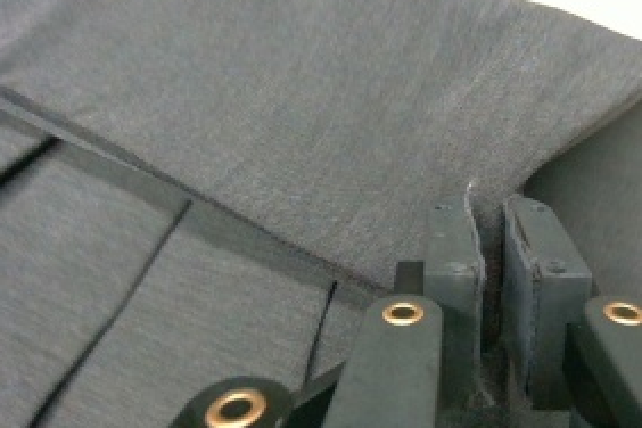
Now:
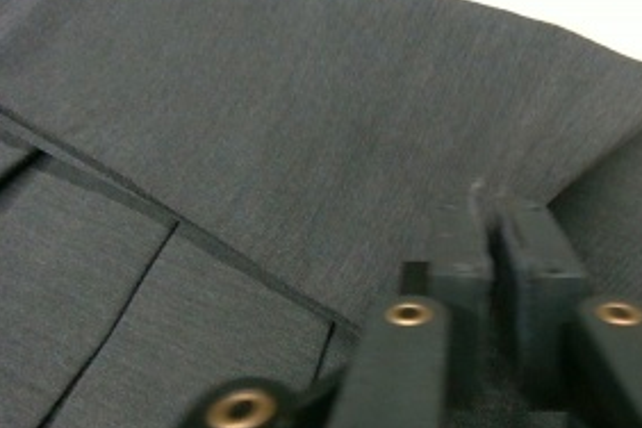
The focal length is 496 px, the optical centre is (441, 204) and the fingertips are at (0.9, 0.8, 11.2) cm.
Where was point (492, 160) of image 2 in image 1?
[490, 133]
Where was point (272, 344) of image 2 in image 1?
[277, 305]
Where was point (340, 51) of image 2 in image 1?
[349, 34]
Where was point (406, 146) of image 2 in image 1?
[415, 118]
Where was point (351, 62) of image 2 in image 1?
[360, 43]
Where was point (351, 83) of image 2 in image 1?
[359, 61]
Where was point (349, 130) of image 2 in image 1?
[357, 104]
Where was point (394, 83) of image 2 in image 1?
[402, 60]
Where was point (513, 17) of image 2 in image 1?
out of view
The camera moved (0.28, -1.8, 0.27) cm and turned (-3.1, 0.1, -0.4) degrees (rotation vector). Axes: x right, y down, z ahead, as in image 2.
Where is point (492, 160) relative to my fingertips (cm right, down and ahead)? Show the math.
In image 1: (490, 133)
Lens distortion: small
With the camera's turn undone = (490, 133) rotated by (3.1, -0.1, 0.4) degrees = (490, 106)
Parallax in y = 106 − 160 = -54 px
Pixels from centre = 106 − 204 = -98 px
Depth = (focal length × move down − pixels from centre × move ahead) / parallax = (496 × (-1.8) − (-98) × 0.27) / (-54) = (-892.8 − (-26.46)) / (-54) = -866.34 / (-54) = 16.0 cm
Right of the camera = (x − centre x) × depth / focal length = (492 − 441) × 16.0 / 496 = 1.6 cm
Down from the camera = (y − centre y) × depth / focal length = (160 − 204) × 16.0 / 496 = -1.4 cm
From the fingertips = (right, down, depth) − fingertips = (1.6, -1.4, 16.0) − (0.9, 0.8, 11.2) = (0.7, -2.2, 4.8) cm
If I closed now, would that point be between the fingertips? no
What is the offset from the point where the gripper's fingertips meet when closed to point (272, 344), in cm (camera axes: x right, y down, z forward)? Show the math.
In image 1: (277, 305)
Lens distortion: small
With the camera's turn undone = (277, 305) rotated by (3.1, -0.1, 0.4) degrees = (277, 276)
Parallax in y = 276 − 344 = -68 px
Pixels from centre = 276 − 204 = 72 px
Depth = (focal length × move down − pixels from centre × move ahead) / parallax = (496 × (-1.8) − 72 × 0.27) / (-68) = (-892.8 − 19.44) / (-68) = -912.24 / (-68) = 13.4 cm
Right of the camera = (x − centre x) × depth / focal length = (272 − 441) × 13.4 / 496 = -4.6 cm
Down from the camera = (y − centre y) × depth / focal length = (344 − 204) × 13.4 / 496 = 3.8 cm
From the fingertips = (right, down, depth) − fingertips = (-4.6, 3.8, 13.4) − (0.9, 0.8, 11.2) = (-5.5, 3.0, 2.2) cm
If I closed now, would that point be between the fingertips? no
